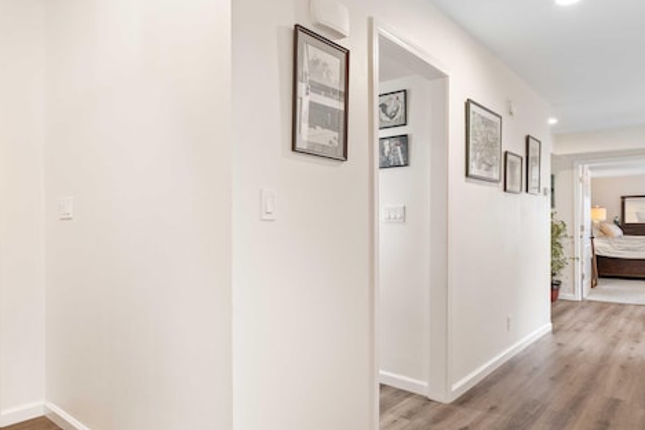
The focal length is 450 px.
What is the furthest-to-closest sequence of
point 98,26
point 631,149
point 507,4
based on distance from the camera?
1. point 631,149
2. point 507,4
3. point 98,26

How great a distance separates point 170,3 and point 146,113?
433 mm

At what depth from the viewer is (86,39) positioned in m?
2.24

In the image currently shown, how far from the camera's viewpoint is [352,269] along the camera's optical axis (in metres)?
1.99

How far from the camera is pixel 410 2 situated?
8.17ft

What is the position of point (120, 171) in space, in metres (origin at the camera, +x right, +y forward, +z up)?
(-0.90, 1.98, 0.19)

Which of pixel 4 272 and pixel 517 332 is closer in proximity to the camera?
pixel 4 272

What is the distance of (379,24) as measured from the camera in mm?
2206

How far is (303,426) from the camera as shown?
173 cm

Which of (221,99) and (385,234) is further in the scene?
(385,234)

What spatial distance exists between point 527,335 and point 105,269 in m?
3.64

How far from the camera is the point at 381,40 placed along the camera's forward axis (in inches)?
89.4

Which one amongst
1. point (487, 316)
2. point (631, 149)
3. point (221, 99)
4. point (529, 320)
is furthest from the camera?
point (631, 149)

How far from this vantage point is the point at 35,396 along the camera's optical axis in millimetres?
2497

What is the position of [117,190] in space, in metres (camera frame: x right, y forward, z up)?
(-0.92, 1.99, 0.11)

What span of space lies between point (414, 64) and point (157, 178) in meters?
1.62

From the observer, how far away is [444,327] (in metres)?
2.80

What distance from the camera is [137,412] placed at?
1875mm

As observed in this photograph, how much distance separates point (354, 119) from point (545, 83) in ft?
9.79

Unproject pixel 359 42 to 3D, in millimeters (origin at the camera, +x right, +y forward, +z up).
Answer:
(164, 2078, 786)

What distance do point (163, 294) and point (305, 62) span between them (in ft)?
3.48

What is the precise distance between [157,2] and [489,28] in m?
2.20

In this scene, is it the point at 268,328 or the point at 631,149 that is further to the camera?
the point at 631,149
